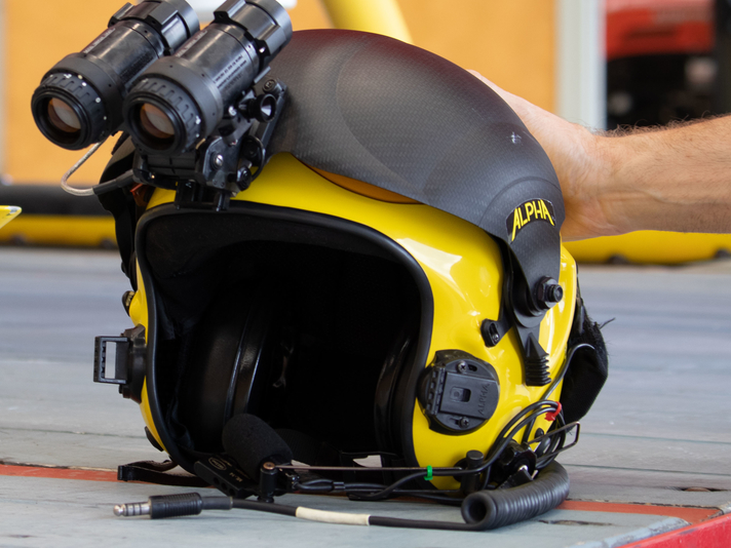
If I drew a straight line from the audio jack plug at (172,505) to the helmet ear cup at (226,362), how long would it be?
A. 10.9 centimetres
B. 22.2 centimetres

A

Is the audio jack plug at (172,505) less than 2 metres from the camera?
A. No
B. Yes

B

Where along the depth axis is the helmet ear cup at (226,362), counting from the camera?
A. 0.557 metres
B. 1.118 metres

B

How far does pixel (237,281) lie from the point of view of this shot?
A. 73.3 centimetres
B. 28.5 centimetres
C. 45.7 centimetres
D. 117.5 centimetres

D

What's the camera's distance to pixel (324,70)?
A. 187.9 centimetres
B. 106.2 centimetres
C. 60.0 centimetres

B

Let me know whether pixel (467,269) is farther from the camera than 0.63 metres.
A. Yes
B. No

A

